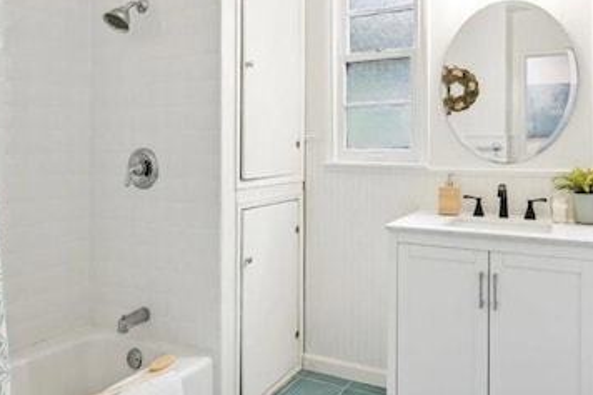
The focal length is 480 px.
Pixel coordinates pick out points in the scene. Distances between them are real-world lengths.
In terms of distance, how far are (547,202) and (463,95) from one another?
0.62 meters

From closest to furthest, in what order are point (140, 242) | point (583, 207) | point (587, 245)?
point (587, 245), point (583, 207), point (140, 242)

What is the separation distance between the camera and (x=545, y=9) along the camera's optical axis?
2.04 meters

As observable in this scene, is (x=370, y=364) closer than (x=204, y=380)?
No

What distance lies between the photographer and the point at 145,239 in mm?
2332

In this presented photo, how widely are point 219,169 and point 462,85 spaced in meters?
1.22

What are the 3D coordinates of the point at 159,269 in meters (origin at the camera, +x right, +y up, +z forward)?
(-0.62, -0.32, 2.31)

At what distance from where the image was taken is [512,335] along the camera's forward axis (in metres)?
1.78

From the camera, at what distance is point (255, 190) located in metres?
2.32

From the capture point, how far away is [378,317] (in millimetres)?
2557

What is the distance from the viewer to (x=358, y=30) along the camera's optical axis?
2.55 m

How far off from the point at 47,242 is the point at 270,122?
1.16m

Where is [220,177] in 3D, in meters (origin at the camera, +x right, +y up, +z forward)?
(-0.32, 0.09, 2.11)

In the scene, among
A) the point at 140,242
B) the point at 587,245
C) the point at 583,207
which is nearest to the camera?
the point at 587,245

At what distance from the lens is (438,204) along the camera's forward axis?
2277 millimetres

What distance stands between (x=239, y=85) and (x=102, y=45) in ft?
2.52

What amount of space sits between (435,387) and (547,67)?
4.77ft

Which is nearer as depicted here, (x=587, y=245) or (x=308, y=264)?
(x=587, y=245)

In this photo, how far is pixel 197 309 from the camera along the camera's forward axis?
2213 mm

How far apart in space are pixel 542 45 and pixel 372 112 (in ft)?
2.90

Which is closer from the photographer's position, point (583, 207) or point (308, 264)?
point (583, 207)

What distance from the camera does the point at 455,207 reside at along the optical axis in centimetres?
222

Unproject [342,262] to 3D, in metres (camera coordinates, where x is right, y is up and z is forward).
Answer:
(0.25, -0.34, 2.64)
